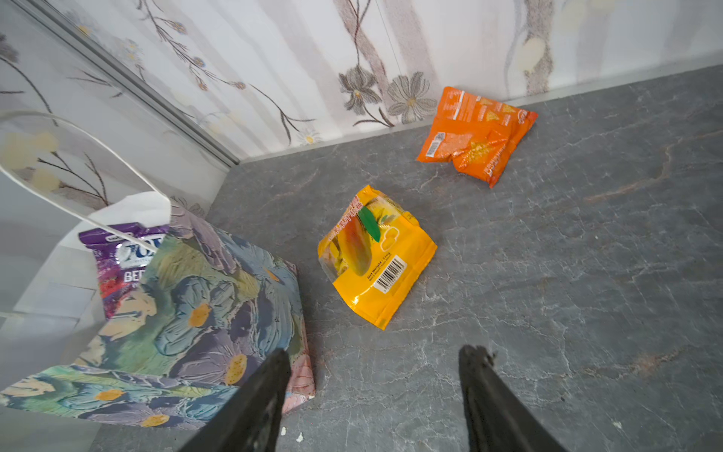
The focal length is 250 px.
closer: pixel <544, 203> or pixel <413, 41>: pixel <544, 203>
depth of pixel <490, 164> (centimeters): 37.1
distance camera to pixel <343, 89> (centimeters): 52.1
pixel <319, 434> distance from lens (centimeters): 32.8
distance between pixel <413, 41> and pixel <343, 89> (centimeters): 16.4
